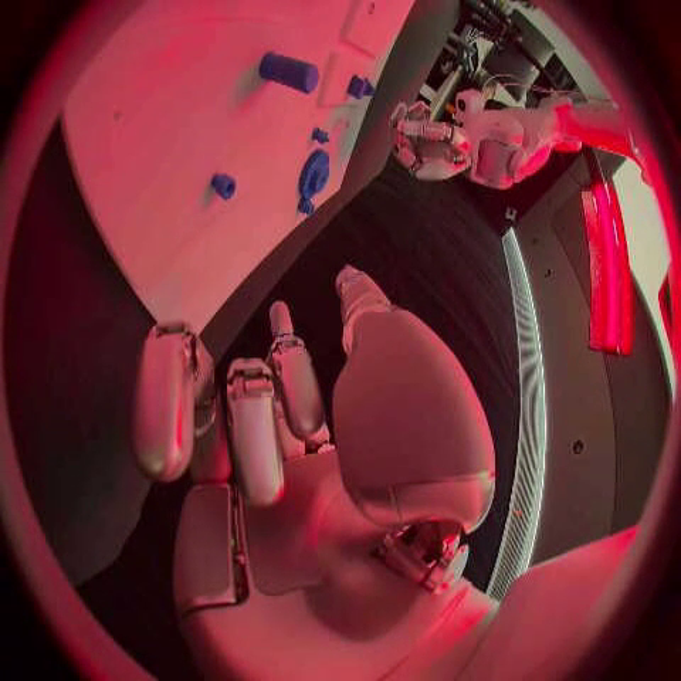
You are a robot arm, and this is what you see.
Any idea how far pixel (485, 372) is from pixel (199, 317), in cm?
158 centimeters
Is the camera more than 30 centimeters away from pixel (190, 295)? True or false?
False
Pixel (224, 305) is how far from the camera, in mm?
230 millimeters
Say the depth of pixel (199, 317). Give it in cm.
18 centimeters
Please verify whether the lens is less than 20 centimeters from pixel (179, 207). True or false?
True
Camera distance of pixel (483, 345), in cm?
117 centimeters
